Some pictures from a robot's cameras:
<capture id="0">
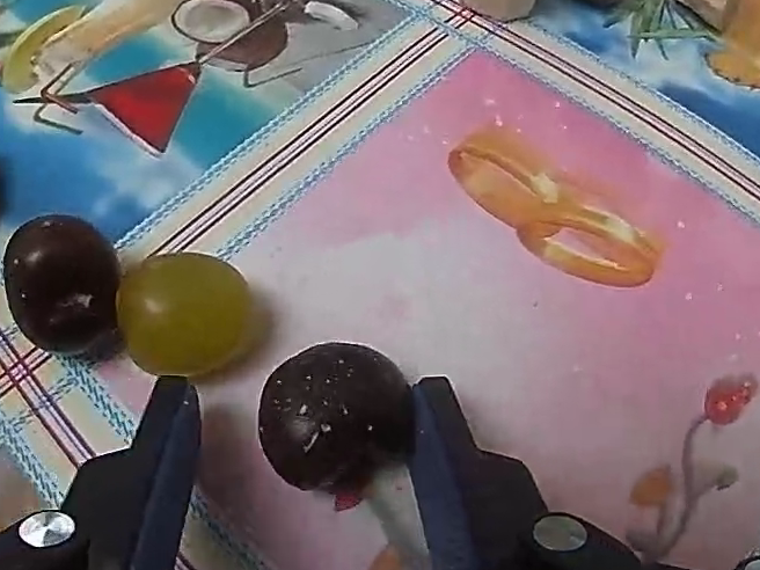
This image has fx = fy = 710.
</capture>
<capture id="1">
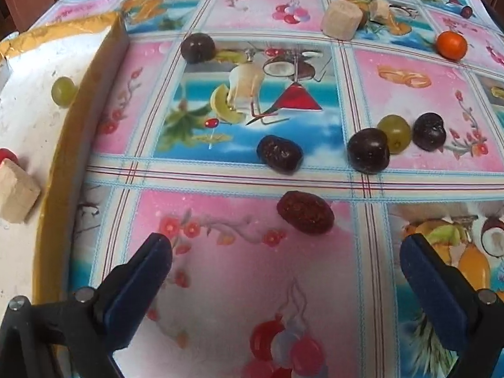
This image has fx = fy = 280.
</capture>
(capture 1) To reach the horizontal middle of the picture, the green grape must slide left.
